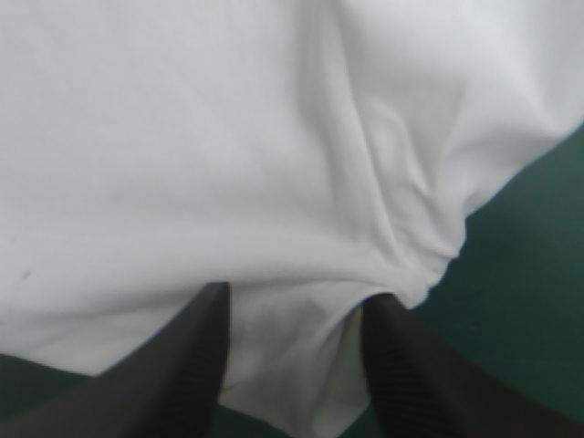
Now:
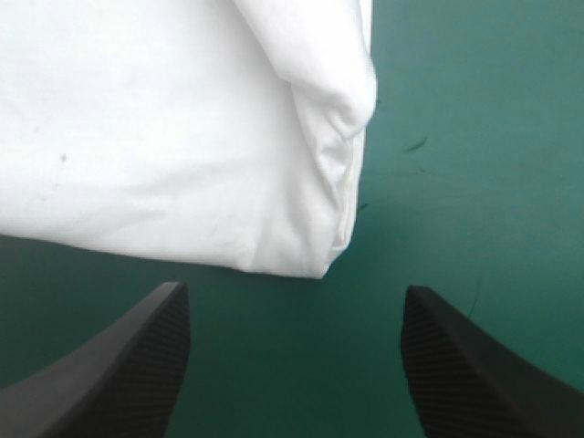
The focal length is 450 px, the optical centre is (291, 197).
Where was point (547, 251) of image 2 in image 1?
out of view
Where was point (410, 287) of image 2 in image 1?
on the gripper
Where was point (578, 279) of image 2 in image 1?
out of view
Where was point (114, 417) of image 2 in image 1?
on the gripper
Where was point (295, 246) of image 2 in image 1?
[302, 390]
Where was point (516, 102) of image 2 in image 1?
out of view
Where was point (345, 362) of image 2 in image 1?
out of view
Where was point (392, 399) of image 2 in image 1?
out of view
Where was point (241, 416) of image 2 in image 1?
out of view
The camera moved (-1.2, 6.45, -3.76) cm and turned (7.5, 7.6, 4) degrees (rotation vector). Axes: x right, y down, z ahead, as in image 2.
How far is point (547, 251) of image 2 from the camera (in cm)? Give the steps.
Same point in image 1: out of view, so can't triangulate
Depth ≈ 18.6 cm
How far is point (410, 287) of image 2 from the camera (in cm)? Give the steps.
Same point in image 1: it moves with the camera, so can't triangulate
Depth ≈ 11.9 cm
